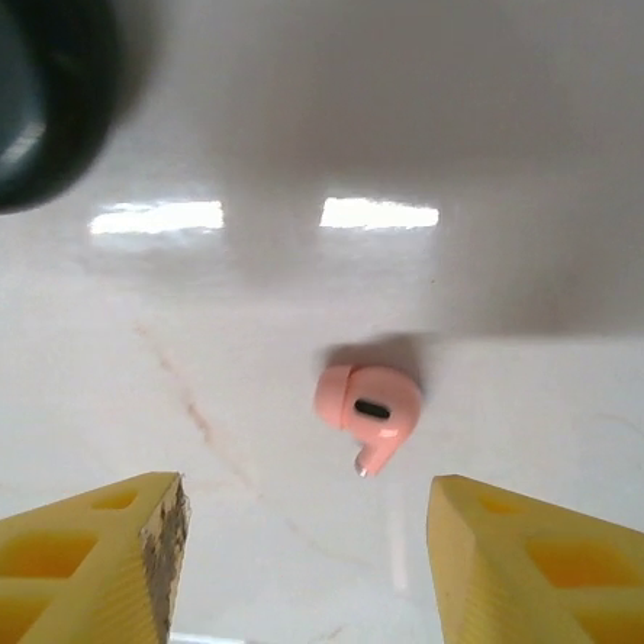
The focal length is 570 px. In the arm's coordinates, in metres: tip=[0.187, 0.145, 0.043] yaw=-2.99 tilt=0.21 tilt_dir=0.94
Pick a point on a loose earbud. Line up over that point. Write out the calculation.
Loose earbud: at (369, 406)
Going straight down, the gripper lands at: (324, 397)
Error right in the image ≈ 0.009 m
Error up in the image ≈ 0.002 m
Image right, in the arm's axes = (cos(yaw), sin(yaw)) = (cos(-2.99), sin(-2.99)) = (-0.989, -0.151)
Image up, in the arm's axes = (-sin(yaw), cos(yaw)) = (0.151, -0.989)
Move = error right × image right + error up × image up = 0.009 × (-0.989, -0.151) + 0.002 × (0.151, -0.989) = (-0.009, -0.003) m
Goal = tip + move = (0.187, 0.145) + (-0.009, -0.003) = (0.178, 0.142) m
Distance to move = √((-0.009)² + (-0.003)²) = 0.009 m
Lined up before moving (within 0.02 m)? 0.009 < 0.02, so yes
